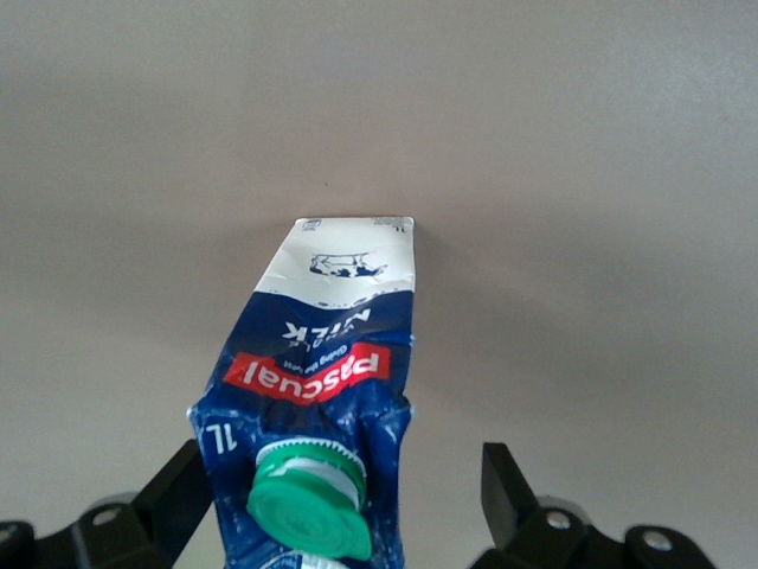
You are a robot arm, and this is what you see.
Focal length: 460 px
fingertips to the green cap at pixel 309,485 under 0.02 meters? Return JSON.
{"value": false}
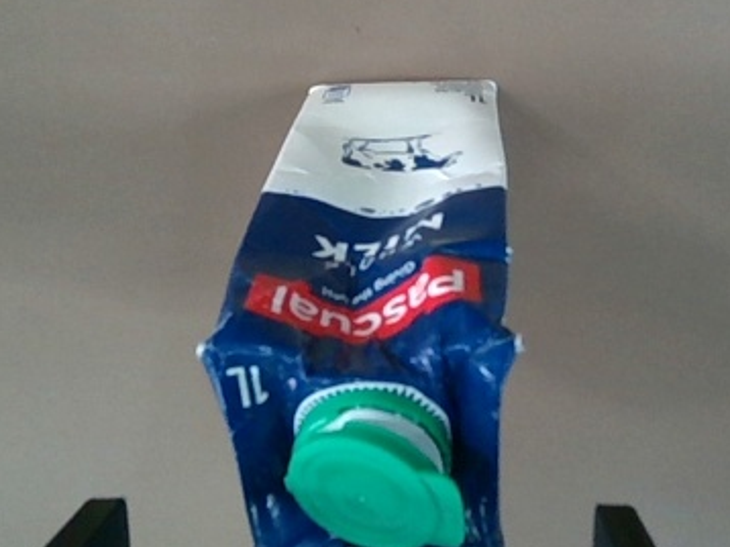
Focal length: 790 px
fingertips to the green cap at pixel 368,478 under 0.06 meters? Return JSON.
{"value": true}
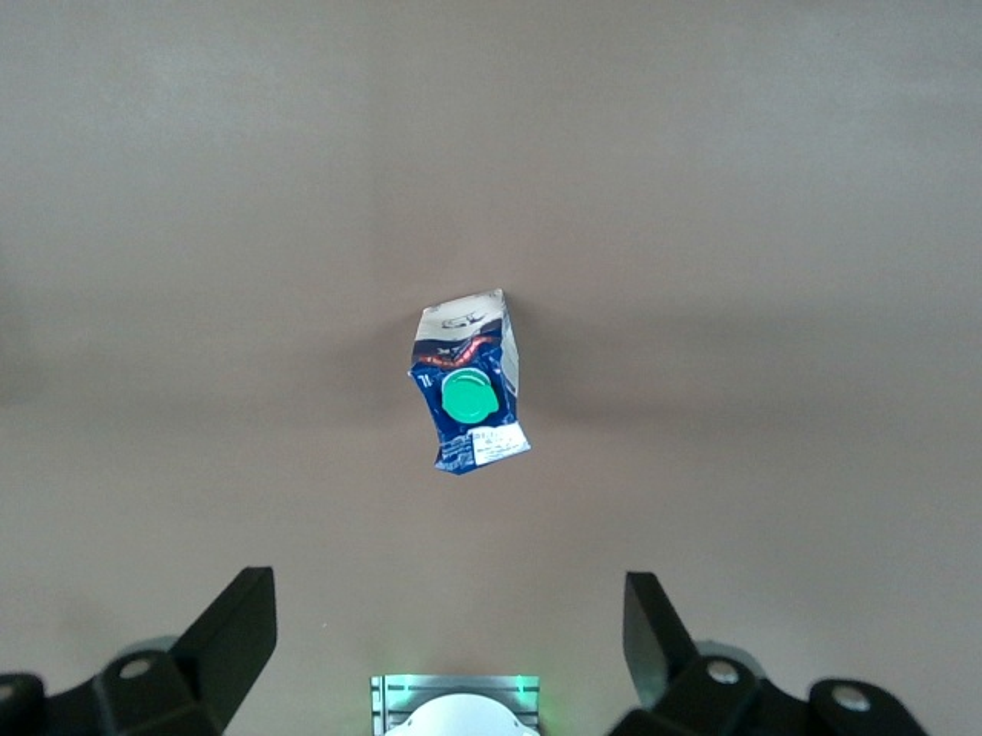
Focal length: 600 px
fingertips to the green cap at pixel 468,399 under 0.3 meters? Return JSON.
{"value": true}
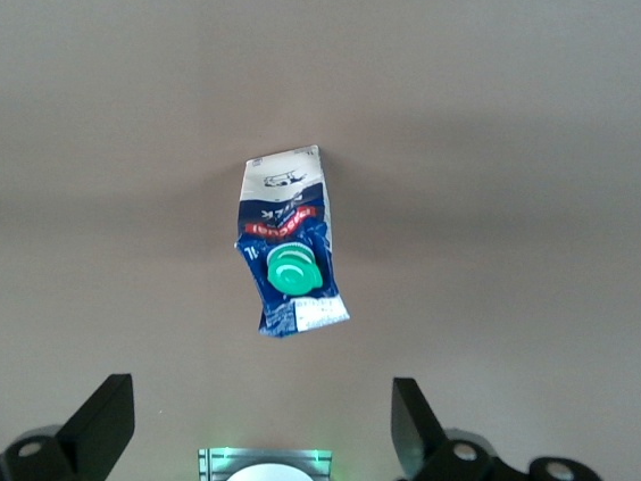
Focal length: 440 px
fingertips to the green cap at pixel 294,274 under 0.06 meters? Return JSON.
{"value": false}
